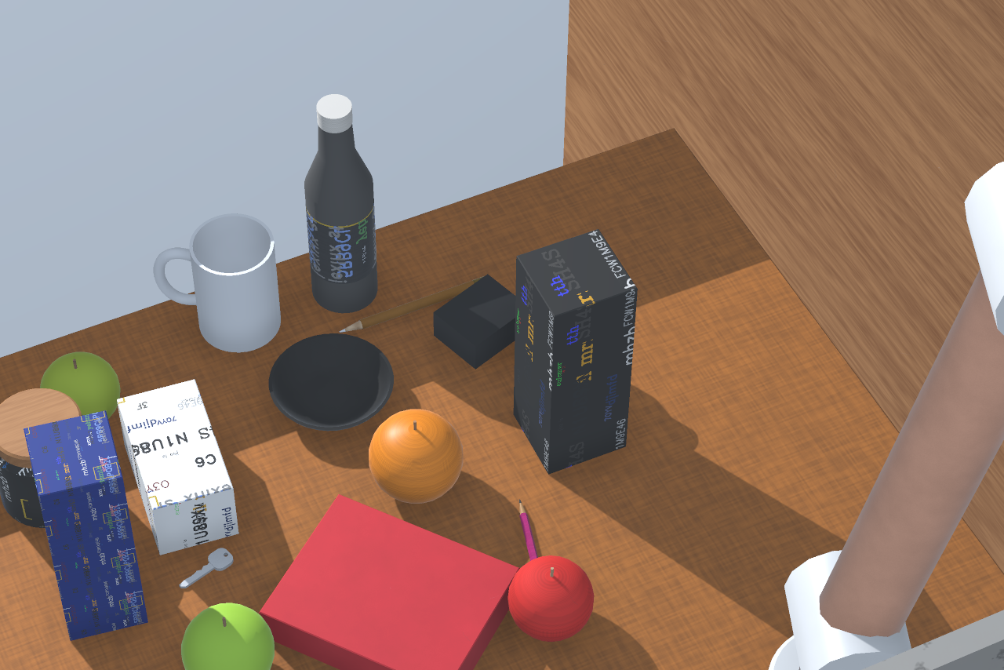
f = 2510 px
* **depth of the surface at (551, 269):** 7 feet
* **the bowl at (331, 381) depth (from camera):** 7 feet
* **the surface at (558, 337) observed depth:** 7 feet
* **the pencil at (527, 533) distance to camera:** 7 feet
